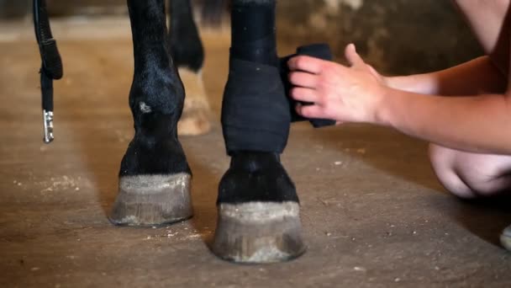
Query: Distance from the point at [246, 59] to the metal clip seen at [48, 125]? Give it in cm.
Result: 39.5 centimeters
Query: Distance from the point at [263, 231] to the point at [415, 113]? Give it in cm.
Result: 26.7 centimeters
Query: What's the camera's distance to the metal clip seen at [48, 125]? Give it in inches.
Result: 69.4 inches
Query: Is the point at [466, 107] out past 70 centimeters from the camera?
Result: Yes
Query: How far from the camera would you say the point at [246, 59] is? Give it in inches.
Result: 61.0 inches
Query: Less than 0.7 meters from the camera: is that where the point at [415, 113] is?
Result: No
